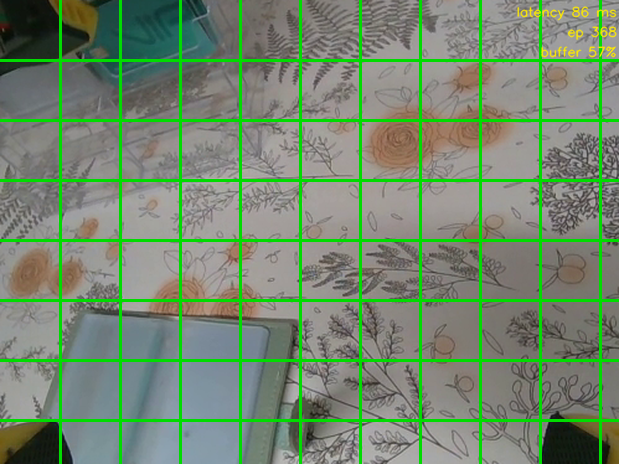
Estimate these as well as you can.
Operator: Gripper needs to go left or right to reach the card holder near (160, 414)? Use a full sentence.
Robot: The lateral correction needed for the card holder near (160, 414) is to the left.
